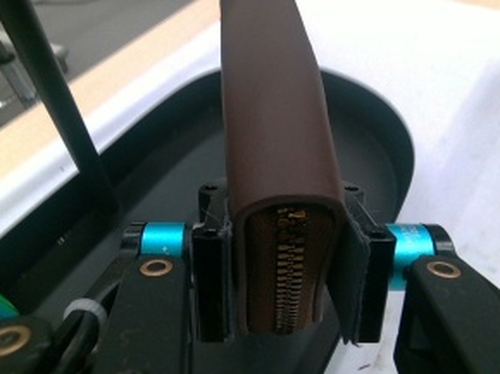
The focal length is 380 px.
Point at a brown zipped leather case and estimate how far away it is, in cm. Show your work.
Pixel: (276, 130)
Opposite edges: (226, 169), (336, 160)
Span in the image = sqrt((336 - 226)^2 + (169 - 160)^2) = 110 px
True span ≈ 2.6 cm
Depth = focal length * true span / span in the image = 380 * 2.6 / 110 = 9.0 cm
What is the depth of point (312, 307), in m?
0.104
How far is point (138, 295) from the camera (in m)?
0.066
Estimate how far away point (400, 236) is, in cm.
8.6
